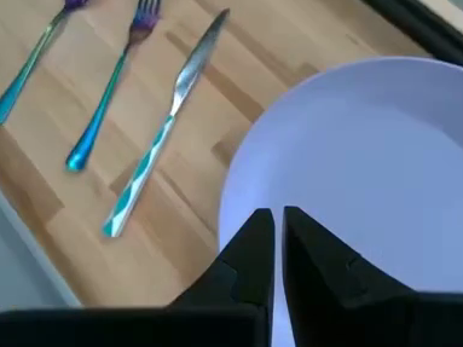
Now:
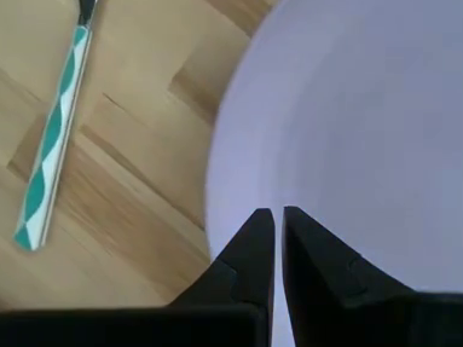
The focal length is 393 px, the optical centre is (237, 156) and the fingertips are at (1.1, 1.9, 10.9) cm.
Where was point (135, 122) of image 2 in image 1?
[188, 168]
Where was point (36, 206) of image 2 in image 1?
[122, 208]
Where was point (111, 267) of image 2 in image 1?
[154, 257]
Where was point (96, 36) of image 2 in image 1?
[177, 120]
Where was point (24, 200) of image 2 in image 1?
[115, 204]
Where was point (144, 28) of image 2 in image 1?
[203, 118]
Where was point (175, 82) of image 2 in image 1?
[214, 148]
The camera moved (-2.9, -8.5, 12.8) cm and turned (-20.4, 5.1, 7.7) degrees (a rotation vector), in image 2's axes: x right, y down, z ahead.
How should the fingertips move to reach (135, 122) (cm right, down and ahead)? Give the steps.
In image 1: (188, 168)
Lens distortion: small
Corrected for the turn = (188, 168) rotated by (20.4, -5.1, -7.7) degrees = (140, 32)
Disparity in y = 32 − 122 = -90 px
Pixels from centre = 32 − 156 = -124 px
Depth = (focal length × move down − pixels from centre × move ahead) / disparity = (393 × (-8.5) − (-124) × 12.8) / (-90) = (-3340.5 − (-1587.2)) / (-90) = -1753.3 / (-90) = 19.5 cm
Right of the camera = (x − centre x) × depth / focal length = (135 − 237) × 19.5 / 393 = -5.1 cm
Down from the camera = (y − centre y) × depth / focal length = (122 − 156) × 19.5 / 393 = -1.7 cm
From the fingertips = (right, down, depth) − fingertips = (-5.1, -1.7, 19.5) − (1.1, 1.9, 10.9) = (-6.2, -3.6, 8.6) cm
Would closing now pinch that exact spot? no
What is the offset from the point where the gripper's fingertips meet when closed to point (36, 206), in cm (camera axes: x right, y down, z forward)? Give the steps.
In image 1: (122, 208)
Lens distortion: small
Corrected for the turn = (122, 208) rotated by (20.4, -5.1, -7.7) degrees = (80, 84)
Disparity in y = 84 − 206 = -122 px
Pixels from centre = 84 − 156 = -72 px
Depth = (focal length × move down − pixels from centre × move ahead) / disparity = (393 × (-8.5) − (-72) × 12.8) / (-122) = (-3340.5 − (-921.6)) / (-122) = -2418.9 / (-122) = 19.8 cm
Right of the camera = (x − centre x) × depth / focal length = (36 − 237) × 19.8 / 393 = -10.1 cm
Down from the camera = (y − centre y) × depth / focal length = (206 − 156) × 19.8 / 393 = 2.5 cm
From the fingertips = (right, down, depth) − fingertips = (-10.1, 2.5, 19.8) − (1.1, 1.9, 10.9) = (-11.2, 0.6, 8.9) cm
Would closing now pinch that exact spot? no
